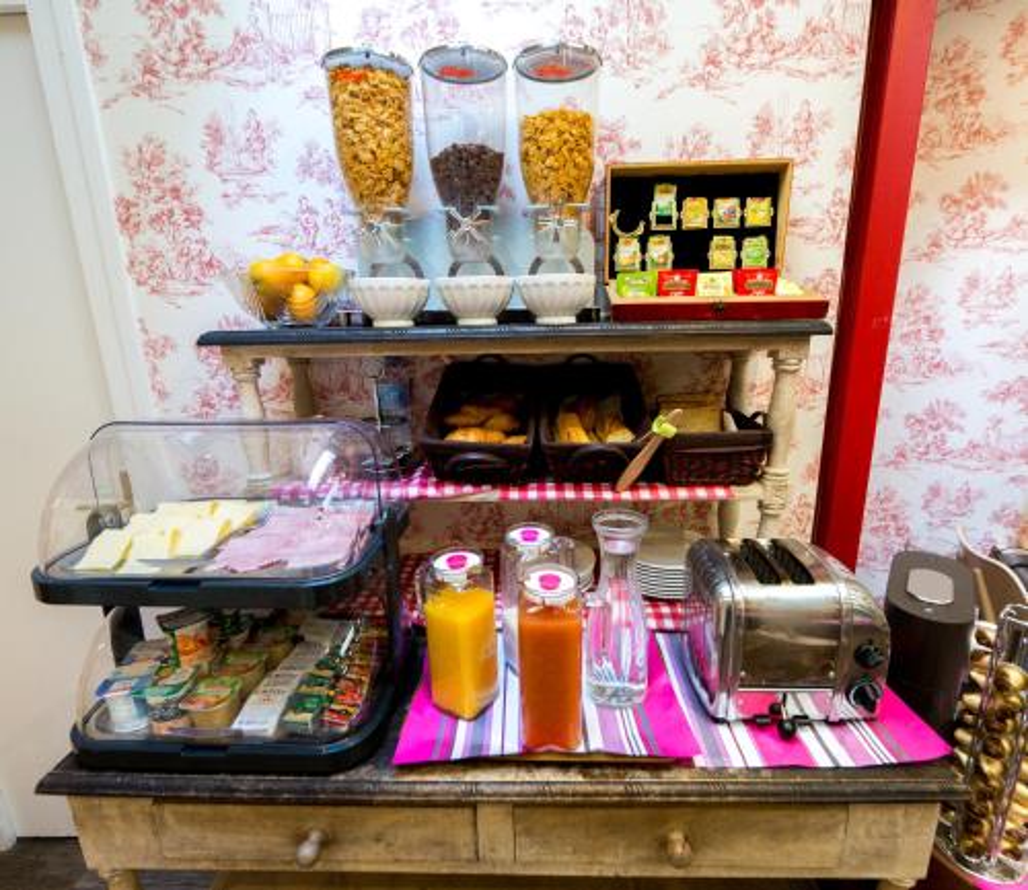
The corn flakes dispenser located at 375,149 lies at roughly 0.990 m from the camera.
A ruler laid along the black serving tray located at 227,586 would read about 0.436 m.
